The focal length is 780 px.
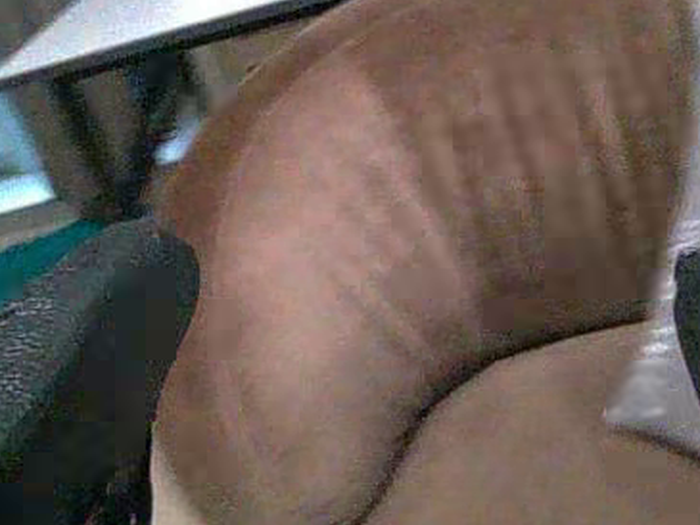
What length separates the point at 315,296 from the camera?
642mm

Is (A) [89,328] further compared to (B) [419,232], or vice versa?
(B) [419,232]

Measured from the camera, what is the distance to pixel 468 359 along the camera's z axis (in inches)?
30.30

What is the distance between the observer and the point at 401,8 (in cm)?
73.2

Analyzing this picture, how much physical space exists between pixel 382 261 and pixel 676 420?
10.54 inches

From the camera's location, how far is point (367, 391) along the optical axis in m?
0.674

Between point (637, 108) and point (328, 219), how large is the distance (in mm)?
303

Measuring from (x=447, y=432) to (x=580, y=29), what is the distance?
0.392 m

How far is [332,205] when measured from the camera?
2.201 feet

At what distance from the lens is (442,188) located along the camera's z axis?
714 mm

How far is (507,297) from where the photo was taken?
0.755m

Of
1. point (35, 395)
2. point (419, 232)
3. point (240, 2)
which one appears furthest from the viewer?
point (240, 2)

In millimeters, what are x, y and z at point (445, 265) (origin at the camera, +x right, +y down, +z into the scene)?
(90, 2, 727)

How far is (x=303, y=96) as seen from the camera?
2.286 feet

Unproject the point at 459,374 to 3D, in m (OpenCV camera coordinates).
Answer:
(0.107, 0.109, 0.769)

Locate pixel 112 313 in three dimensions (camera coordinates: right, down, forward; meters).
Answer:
(-0.023, 0.005, 0.076)

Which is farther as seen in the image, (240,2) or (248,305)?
(240,2)

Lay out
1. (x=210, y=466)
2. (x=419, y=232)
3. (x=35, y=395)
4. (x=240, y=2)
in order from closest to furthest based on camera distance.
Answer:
(x=35, y=395) → (x=210, y=466) → (x=419, y=232) → (x=240, y=2)

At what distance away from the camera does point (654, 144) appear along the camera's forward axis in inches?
27.76

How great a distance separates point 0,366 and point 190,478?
559 mm

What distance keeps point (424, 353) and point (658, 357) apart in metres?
0.217

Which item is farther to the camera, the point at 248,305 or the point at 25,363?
the point at 248,305

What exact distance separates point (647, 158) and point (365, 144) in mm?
261
